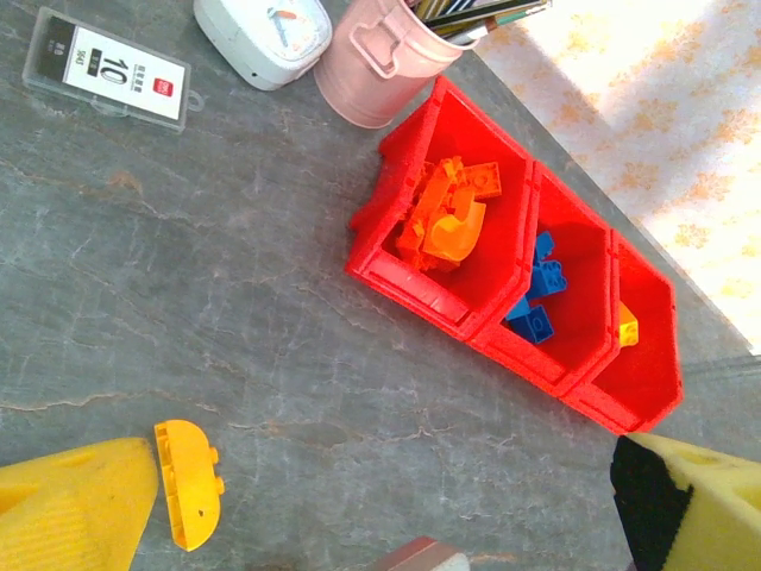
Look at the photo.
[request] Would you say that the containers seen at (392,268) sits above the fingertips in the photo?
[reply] yep
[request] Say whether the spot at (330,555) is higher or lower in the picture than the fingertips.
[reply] lower
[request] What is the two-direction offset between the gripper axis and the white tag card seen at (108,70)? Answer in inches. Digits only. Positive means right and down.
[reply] (-6.9, -2.6)
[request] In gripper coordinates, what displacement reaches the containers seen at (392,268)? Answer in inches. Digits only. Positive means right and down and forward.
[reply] (0.3, 2.6, 9.6)
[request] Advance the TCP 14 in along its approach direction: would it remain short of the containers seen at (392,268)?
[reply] nope
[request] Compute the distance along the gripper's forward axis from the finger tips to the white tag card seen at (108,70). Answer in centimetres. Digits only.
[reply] 25.3
